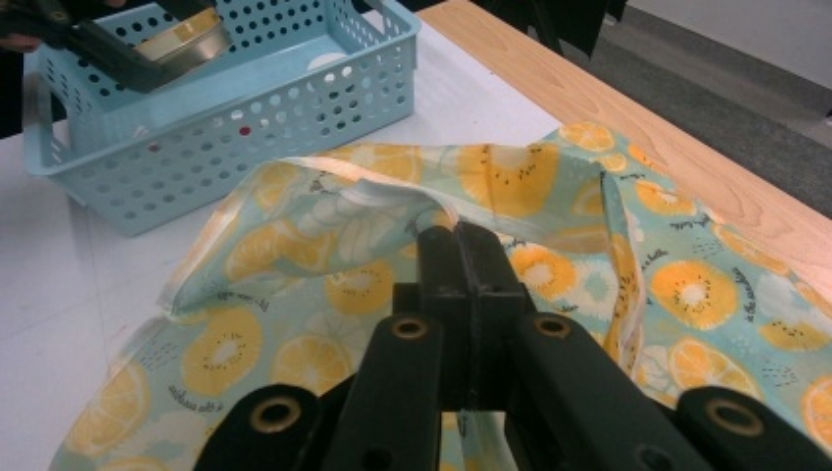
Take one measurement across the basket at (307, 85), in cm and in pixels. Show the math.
True span ~ 28.2 cm
Edge pixels: (26, 157), (415, 54)
Apparent span = sqrt((415 - 26)**2 + (157 - 54)**2) = 402 px
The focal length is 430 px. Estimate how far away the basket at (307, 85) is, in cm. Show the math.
Distance from the camera = focal length * true span / apparent span = 430 * 28.2 / 402 = 30.2 cm
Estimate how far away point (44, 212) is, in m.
0.362
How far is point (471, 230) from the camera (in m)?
0.118
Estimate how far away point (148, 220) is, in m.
0.332
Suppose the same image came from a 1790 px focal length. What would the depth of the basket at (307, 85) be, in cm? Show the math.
Distance from the camera = focal length * true span / apparent span = 1790 * 28.2 / 402 = 125.6 cm
